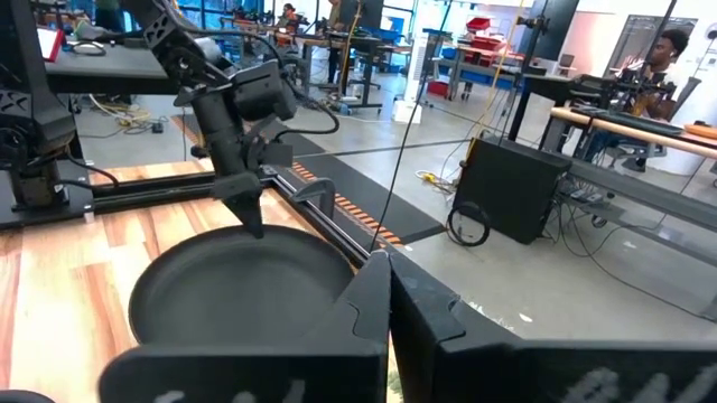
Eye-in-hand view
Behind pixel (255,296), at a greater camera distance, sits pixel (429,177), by 2.8 m.
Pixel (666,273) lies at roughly 2.3 m from the camera.
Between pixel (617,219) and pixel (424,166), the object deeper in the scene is pixel (424,166).
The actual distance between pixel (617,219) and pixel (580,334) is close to 1.1 m.
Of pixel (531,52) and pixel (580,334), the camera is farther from pixel (531,52).
